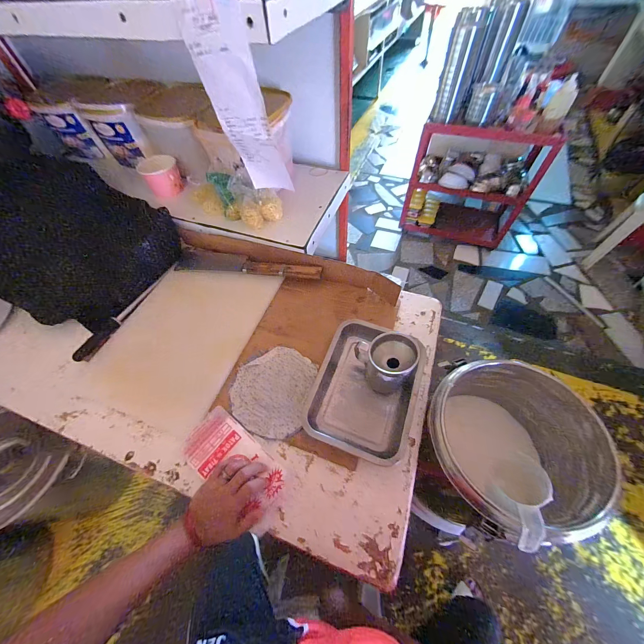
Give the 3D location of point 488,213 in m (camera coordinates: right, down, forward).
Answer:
(1.032, -0.670, 1.675)

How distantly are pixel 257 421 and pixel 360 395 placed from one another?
20.8cm

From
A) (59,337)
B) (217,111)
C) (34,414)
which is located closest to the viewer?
(217,111)

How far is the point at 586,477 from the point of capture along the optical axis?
1.514 ft

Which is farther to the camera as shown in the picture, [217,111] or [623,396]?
[623,396]

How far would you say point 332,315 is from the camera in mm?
646

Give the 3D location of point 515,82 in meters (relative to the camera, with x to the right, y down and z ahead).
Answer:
(0.900, -1.116, 1.261)

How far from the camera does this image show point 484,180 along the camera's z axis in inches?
57.20

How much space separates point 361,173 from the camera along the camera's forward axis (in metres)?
2.46

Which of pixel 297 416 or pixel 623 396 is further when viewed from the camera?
pixel 623 396

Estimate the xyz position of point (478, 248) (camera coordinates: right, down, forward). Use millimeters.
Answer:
(1021, -481, 1762)

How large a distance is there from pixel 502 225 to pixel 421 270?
0.53m

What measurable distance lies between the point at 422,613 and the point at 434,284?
1483 millimetres

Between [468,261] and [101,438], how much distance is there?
1.99 m

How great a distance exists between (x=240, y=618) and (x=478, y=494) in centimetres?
37.4

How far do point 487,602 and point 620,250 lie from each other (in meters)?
2.13

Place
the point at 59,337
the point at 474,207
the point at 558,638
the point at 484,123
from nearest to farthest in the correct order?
the point at 59,337
the point at 558,638
the point at 484,123
the point at 474,207

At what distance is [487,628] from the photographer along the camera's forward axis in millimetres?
864

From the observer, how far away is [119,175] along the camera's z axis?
3.201ft

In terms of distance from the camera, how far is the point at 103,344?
0.62 meters

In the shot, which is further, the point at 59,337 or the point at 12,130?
the point at 12,130

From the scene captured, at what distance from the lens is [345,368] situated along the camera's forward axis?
57.5 cm

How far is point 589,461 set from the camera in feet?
1.50
